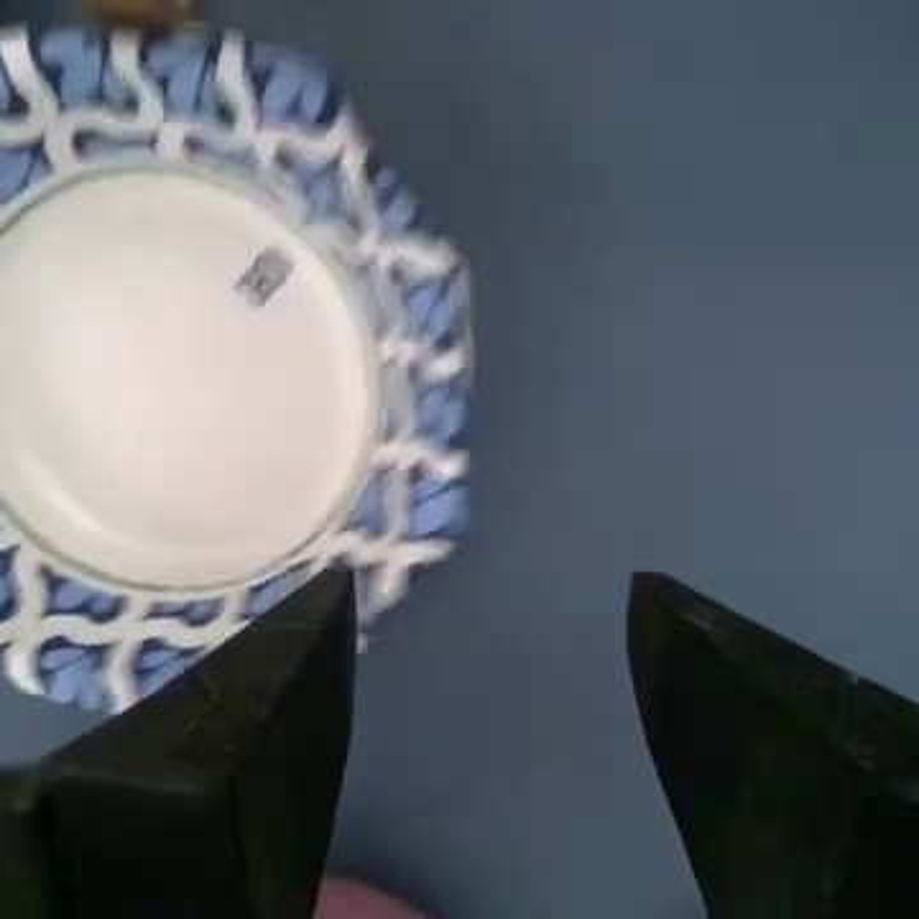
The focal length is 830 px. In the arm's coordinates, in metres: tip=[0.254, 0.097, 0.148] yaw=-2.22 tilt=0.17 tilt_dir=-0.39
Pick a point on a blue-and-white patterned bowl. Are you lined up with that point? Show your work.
Blue-and-white patterned bowl: at (54, 111)
Where the gripper would land: (468, 433)
Gap right in the picture ≈ -0.112 m
Gap up in the picture ≈ 0.090 m
Picture right, in the arm's axes = (cos(yaw), sin(yaw)) = (cos(-2.22), sin(-2.22)) = (-0.605, -0.797)
Picture up, in the arm's axes = (-sin(yaw), cos(yaw)) = (0.797, -0.605)
Move = gap right × picture right + gap up × picture up = -0.112 × (-0.605, -0.797) + 0.090 × (0.797, -0.605) = (0.139, 0.035) m
Target = tip + move = (0.254, 0.097) + (0.139, 0.035) = (0.393, 0.132) m
Length of the move = √(0.139² + 0.035²) = 0.143 m
Lined up (within 0.02 m)? 0.143 ≥ 0.02, so no
